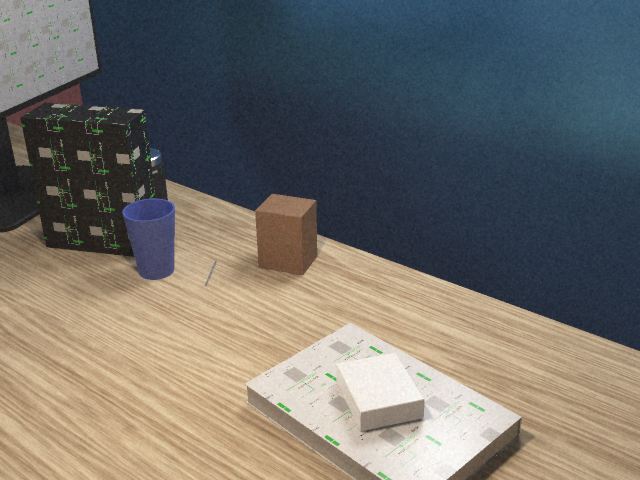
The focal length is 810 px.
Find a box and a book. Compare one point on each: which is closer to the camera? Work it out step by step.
Box: at (88, 173), depth ≈ 116.3 cm
Book: at (390, 450), depth ≈ 80.7 cm
Depths: 80.7 < 116.3
Closer to the camera: book
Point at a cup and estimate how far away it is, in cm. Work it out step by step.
Location: (152, 236)
Edge pixels: (148, 199), (148, 279)
Apparent span = 279 − 199 = 80 px
True span ≈ 11.4 cm
Distance from the camera = focal length × true span / apparent span = 810 × 11.4 / 80 = 115.4 cm
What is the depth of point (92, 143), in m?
1.14
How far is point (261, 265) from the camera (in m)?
1.18
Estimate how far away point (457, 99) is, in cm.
139.4
